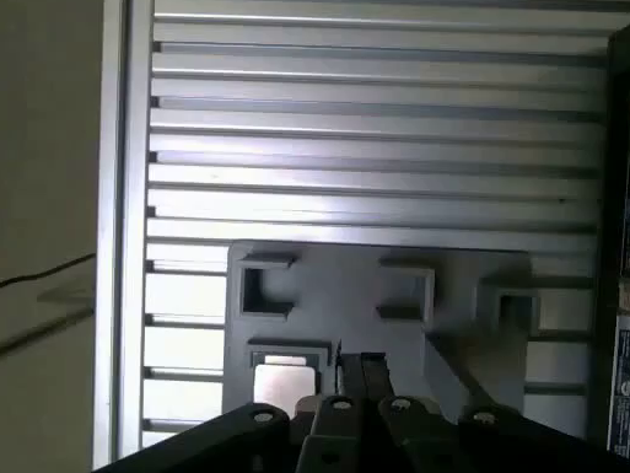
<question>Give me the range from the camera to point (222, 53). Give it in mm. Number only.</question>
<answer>347</answer>
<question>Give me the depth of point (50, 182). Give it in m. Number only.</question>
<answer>1.185</answer>
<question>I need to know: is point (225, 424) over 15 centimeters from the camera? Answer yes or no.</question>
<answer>no</answer>
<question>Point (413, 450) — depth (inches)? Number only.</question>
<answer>3.8</answer>
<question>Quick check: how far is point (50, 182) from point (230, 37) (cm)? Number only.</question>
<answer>102.2</answer>
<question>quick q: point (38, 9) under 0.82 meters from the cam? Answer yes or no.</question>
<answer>no</answer>
